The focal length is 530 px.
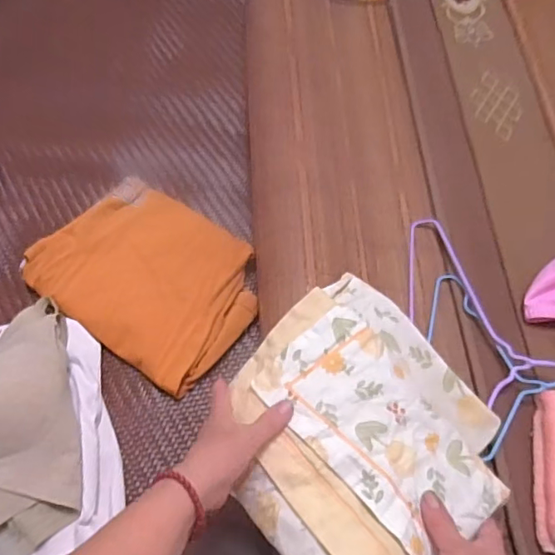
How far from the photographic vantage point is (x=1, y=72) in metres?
0.874

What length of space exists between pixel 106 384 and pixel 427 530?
0.398m

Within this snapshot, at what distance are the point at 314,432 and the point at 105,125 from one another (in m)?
0.613

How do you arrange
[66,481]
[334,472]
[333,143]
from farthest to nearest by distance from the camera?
[333,143] → [66,481] → [334,472]

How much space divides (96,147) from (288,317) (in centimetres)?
46.9

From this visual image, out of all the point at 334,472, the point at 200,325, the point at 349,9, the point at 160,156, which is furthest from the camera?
the point at 349,9

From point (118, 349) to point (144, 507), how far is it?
0.292 meters

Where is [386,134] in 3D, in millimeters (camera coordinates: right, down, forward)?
(159, -211, 787)

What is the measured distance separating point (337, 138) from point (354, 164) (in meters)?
0.044

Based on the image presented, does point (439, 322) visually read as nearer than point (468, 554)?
No

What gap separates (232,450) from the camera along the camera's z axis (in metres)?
0.457

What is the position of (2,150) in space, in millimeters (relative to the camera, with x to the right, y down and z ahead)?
(-433, -201, 803)

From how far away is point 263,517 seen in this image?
0.485 m

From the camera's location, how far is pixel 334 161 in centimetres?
72.6

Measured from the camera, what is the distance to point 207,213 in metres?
0.771

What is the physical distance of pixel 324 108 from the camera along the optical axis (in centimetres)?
76.2

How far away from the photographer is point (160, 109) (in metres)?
0.859

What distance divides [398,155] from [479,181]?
0.119 meters

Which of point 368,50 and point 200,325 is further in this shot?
point 368,50

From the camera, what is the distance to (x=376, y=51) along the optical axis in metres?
0.868

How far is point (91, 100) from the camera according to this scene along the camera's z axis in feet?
2.837

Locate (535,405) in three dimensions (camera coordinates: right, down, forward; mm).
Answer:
(287, 143, 607)

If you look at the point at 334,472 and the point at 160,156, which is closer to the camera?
the point at 334,472
